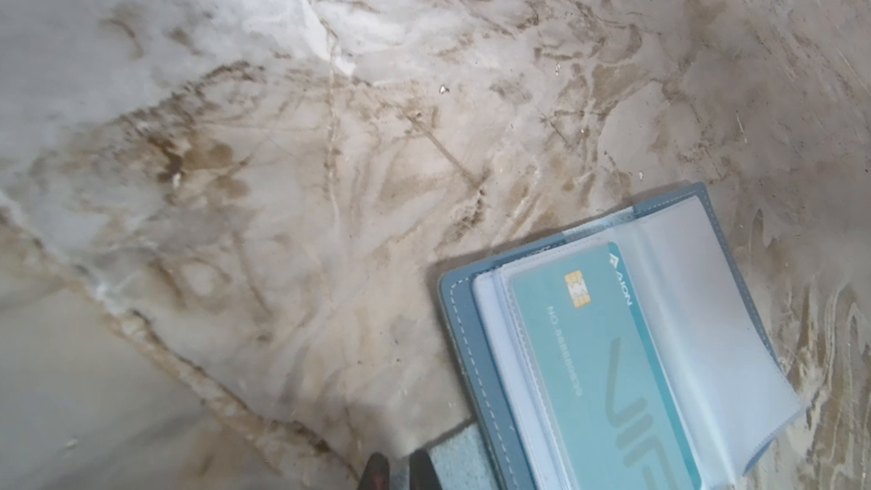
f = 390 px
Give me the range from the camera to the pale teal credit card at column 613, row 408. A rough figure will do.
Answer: 126 mm.
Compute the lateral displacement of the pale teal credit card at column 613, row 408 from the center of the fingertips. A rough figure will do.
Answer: 70 mm to the right.
